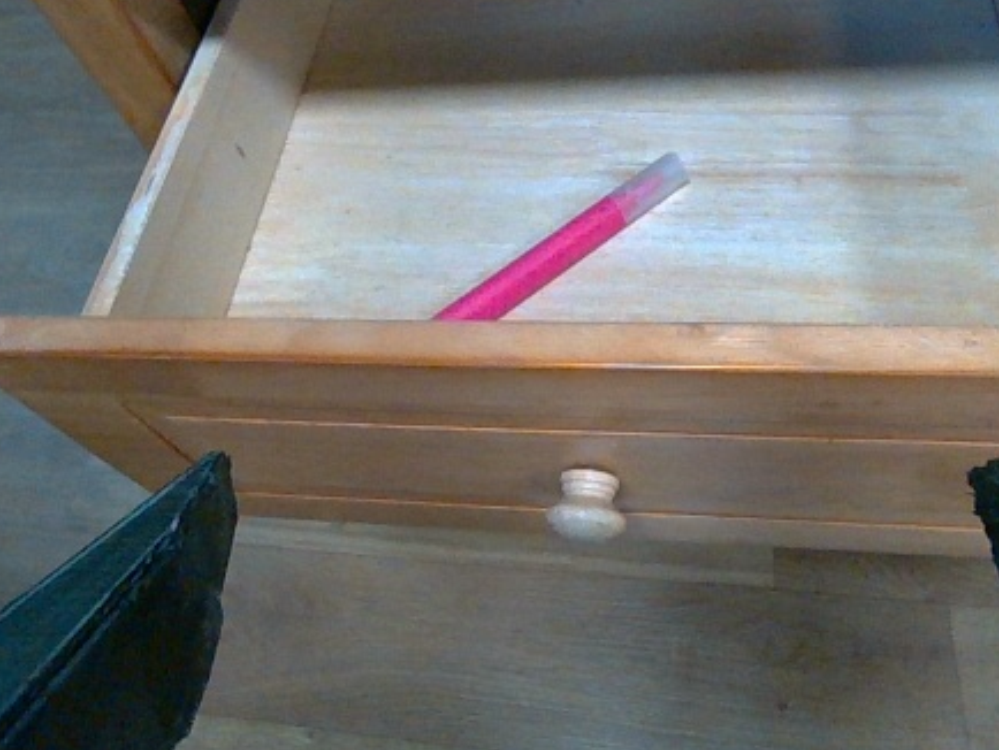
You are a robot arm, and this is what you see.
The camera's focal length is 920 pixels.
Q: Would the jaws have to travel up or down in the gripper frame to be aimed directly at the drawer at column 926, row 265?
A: down
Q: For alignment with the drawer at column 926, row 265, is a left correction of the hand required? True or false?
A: false
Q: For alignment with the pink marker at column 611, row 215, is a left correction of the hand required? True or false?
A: false
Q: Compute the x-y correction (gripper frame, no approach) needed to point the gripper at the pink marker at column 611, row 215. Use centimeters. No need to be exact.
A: right 3 centimeters, down 10 centimeters
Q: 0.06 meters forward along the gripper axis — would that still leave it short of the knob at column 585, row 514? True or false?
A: true
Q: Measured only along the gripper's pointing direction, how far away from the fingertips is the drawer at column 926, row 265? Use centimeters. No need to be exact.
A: 23 centimeters
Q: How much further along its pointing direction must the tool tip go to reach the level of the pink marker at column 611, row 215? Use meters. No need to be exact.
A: 0.26 meters
